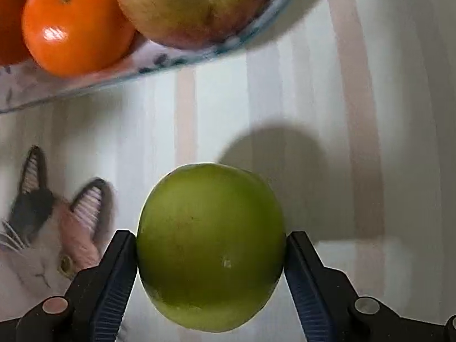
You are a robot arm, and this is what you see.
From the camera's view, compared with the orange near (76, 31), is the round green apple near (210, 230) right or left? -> Right.
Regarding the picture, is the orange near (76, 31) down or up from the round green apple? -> Up.
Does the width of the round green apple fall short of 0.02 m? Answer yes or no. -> No.
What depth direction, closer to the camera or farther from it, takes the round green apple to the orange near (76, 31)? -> Farther.
